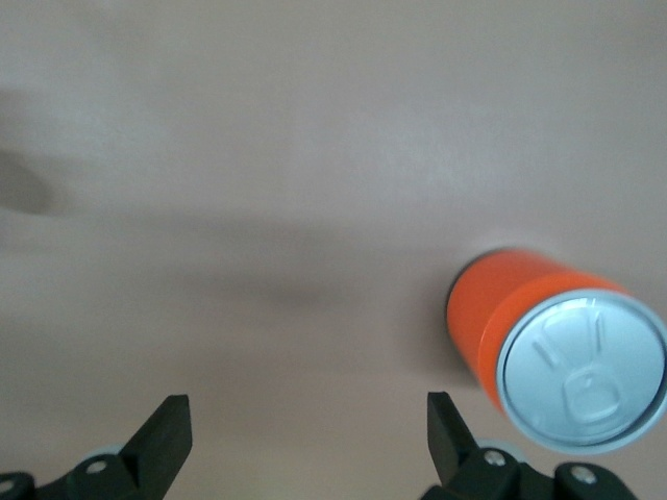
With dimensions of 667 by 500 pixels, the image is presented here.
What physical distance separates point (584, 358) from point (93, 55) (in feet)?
2.37

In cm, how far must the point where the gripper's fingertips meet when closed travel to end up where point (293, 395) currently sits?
49.3

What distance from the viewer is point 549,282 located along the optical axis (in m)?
0.40

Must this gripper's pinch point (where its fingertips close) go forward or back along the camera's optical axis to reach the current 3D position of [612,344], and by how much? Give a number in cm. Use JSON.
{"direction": "forward", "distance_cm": 21.2}

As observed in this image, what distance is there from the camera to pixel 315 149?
566 mm

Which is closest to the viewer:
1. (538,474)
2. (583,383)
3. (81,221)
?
(538,474)

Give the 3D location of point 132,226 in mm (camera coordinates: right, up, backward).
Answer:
(-307, 38, -605)

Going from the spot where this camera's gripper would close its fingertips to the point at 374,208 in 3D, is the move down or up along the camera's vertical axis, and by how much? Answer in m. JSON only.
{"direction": "up", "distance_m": 0.120}

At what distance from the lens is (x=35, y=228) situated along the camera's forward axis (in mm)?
618

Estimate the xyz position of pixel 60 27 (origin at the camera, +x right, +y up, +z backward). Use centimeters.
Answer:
(-39.2, 31.9, -57.0)

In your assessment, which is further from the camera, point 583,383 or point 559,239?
point 559,239

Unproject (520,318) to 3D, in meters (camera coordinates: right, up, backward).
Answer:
(0.176, -0.064, -0.383)

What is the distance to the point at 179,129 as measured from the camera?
22.72 inches

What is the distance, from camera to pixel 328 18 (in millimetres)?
538

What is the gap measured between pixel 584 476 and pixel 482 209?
499 mm

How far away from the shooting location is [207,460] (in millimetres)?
655

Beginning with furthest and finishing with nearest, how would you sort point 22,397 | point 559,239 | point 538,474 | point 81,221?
1. point 22,397
2. point 81,221
3. point 559,239
4. point 538,474

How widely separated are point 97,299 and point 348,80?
0.50 m

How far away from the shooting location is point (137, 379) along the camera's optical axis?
0.64 metres

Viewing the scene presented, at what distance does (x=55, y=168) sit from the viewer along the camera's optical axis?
601 millimetres

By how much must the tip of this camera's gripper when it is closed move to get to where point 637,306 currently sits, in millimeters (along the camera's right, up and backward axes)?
(289, 9, -206)

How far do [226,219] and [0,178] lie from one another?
0.36m

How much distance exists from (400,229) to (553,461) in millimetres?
429

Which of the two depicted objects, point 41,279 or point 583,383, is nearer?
point 583,383

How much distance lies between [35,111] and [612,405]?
0.82 meters

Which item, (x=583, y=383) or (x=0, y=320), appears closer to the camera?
(x=583, y=383)

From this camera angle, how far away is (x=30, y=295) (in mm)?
635
